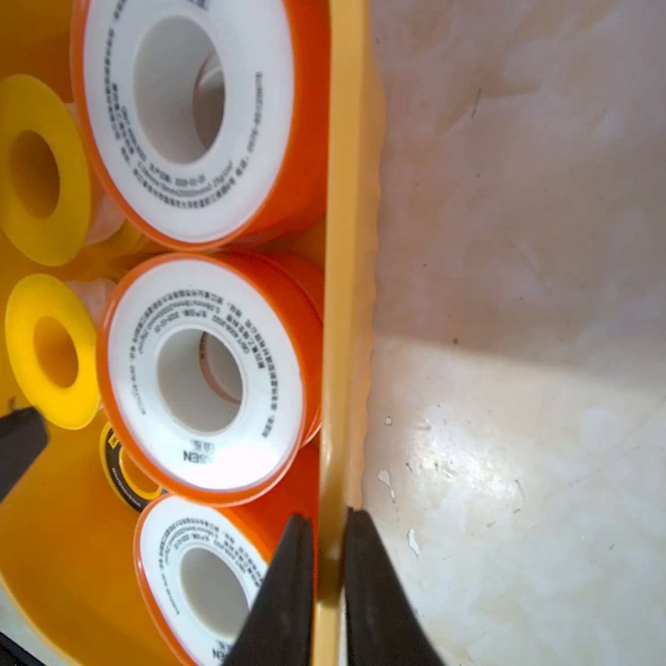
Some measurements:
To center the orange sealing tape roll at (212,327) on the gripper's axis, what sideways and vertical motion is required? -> I'd say 0.035 meters to the left and 0.039 meters up.
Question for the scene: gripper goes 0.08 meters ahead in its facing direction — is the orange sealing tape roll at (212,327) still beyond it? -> No
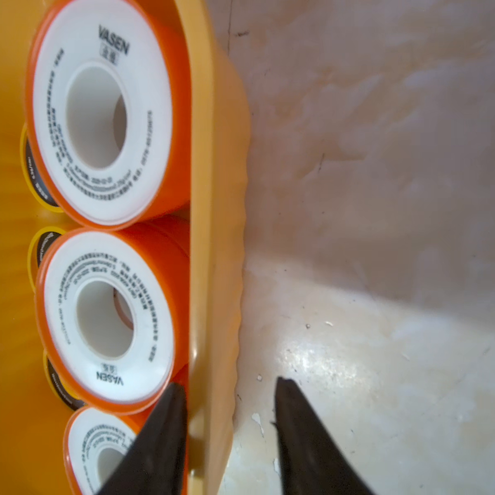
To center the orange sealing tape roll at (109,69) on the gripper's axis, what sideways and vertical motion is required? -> I'd say 0.043 meters to the left and 0.094 meters up.
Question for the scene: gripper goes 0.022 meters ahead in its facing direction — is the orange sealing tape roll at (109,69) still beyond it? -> Yes
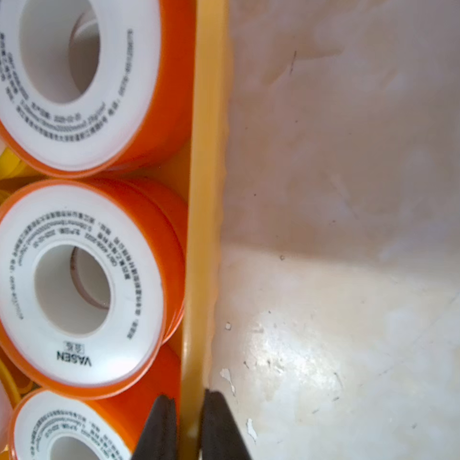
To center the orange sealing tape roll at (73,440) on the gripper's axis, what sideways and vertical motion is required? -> I'd say 0.048 meters to the left and 0.042 meters down.
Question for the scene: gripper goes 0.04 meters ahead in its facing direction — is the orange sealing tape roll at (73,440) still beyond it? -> No
